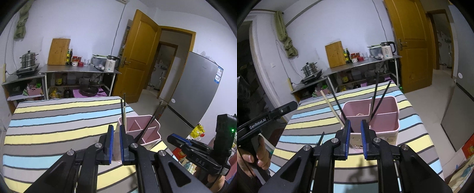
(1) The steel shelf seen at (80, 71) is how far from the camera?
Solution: 103.5 cm
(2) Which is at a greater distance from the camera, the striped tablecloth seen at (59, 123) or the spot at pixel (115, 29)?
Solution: the spot at pixel (115, 29)
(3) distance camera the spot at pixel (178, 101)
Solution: 93.5 cm
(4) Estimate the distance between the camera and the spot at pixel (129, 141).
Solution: 8.9 cm
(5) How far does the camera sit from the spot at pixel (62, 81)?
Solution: 125.8 cm
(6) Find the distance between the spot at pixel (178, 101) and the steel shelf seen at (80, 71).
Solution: 128.0 cm
